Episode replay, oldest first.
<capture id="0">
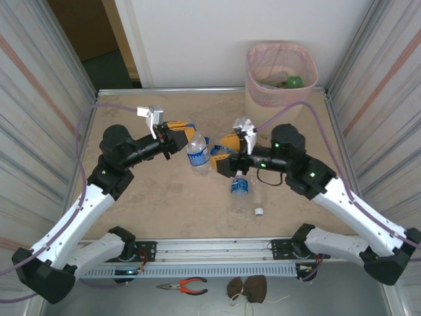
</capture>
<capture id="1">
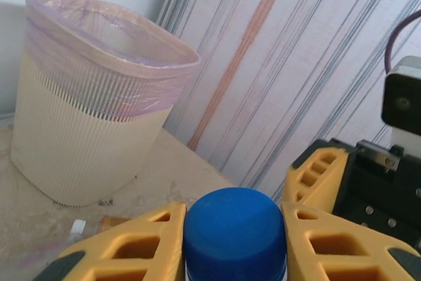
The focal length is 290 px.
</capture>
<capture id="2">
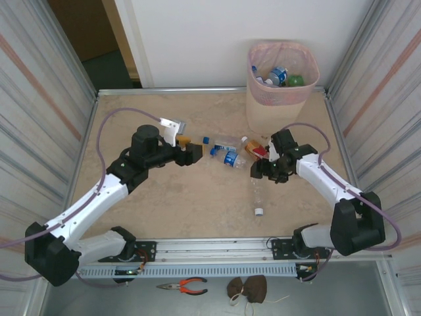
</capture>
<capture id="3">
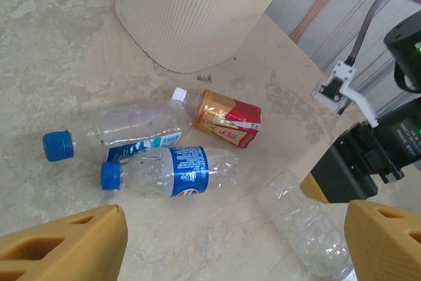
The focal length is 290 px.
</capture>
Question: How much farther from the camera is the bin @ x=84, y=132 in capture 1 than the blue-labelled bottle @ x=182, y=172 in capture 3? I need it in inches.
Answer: 4.1 inches.

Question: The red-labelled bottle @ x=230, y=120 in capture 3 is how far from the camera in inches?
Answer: 15.8 inches.

